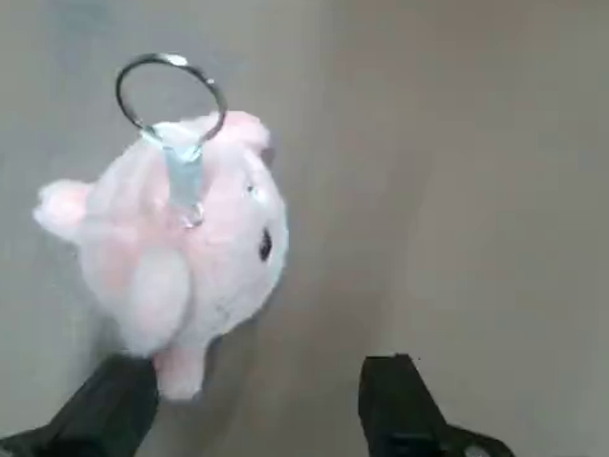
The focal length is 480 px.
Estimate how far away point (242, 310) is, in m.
0.161
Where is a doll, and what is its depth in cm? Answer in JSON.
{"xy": [183, 240], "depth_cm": 14.2}
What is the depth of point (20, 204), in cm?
20.5
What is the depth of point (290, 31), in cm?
23.6
